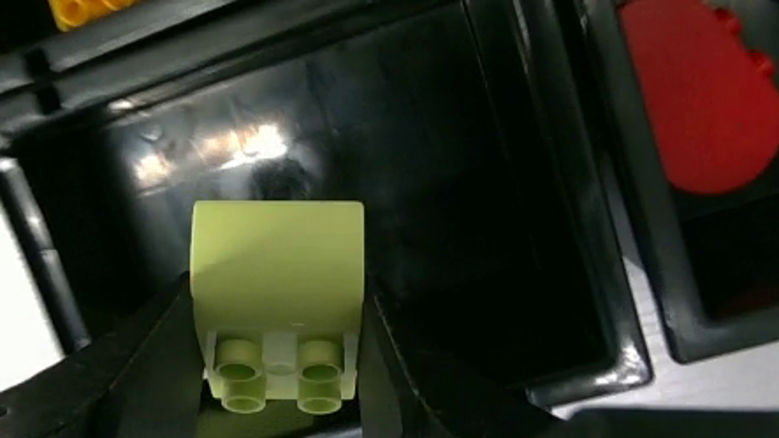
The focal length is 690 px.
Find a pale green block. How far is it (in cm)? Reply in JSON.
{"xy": [278, 268], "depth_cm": 12.5}
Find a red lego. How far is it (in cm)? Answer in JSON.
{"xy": [711, 97], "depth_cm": 19.3}
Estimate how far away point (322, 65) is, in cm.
24.0
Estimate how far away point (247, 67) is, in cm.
24.1
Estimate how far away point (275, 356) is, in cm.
13.5
